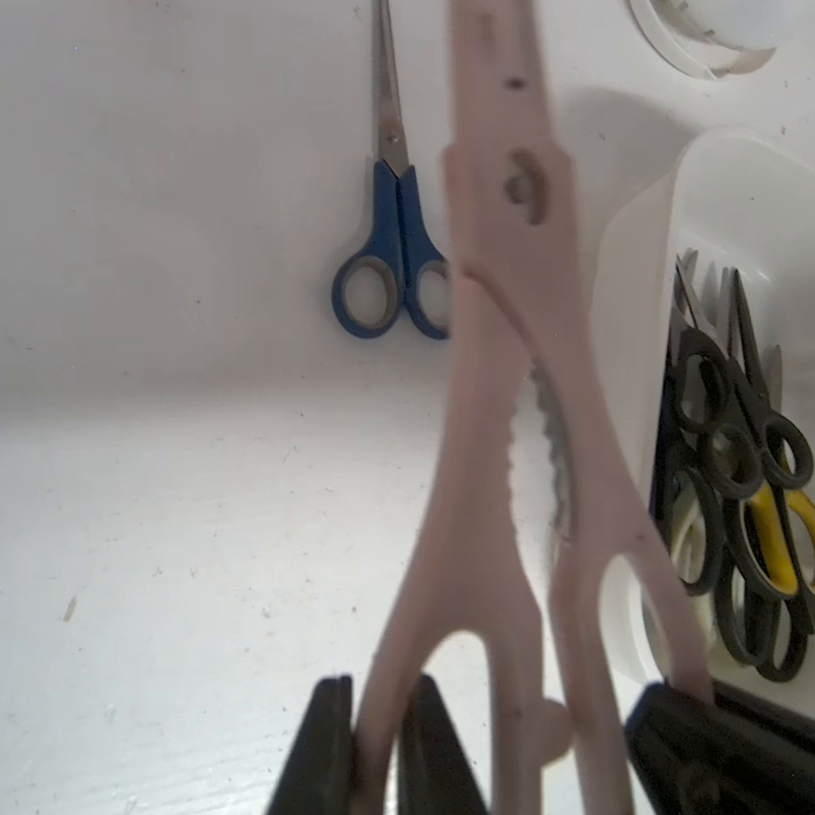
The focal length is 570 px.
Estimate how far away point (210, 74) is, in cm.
24.9
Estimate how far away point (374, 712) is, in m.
0.084
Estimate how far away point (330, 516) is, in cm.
23.8
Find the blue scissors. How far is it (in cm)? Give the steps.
Pixel: (401, 253)
Edge pixels: (389, 12), (389, 328)
Size in the image = 328 - 12 = 316 px
Actual size ≈ 15.1 cm
Distance from the camera = focal length × actual size / size in the image = 570 × 15.1 / 316 = 27.2 cm
